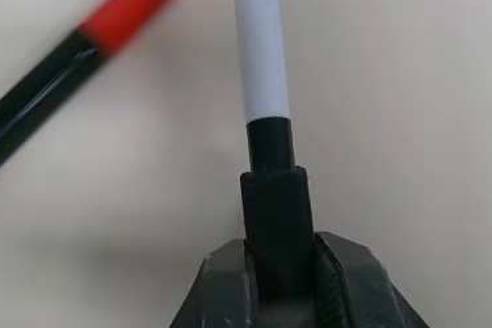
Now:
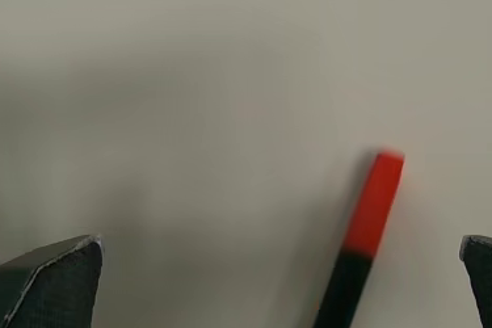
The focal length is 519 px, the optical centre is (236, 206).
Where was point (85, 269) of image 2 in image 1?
on the gripper
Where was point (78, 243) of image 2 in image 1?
on the gripper
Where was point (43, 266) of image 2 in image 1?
on the gripper
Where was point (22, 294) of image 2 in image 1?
on the gripper
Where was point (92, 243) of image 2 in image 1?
on the gripper
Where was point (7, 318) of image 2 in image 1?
on the gripper
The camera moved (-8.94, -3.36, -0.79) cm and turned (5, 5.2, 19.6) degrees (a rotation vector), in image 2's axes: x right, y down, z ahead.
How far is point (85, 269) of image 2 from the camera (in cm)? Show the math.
Match in image 1: it moves with the camera, so can't triangulate
Estimated depth ≈ 9.5 cm
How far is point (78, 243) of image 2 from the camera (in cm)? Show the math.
Match in image 1: it moves with the camera, so can't triangulate
Estimated depth ≈ 9.3 cm
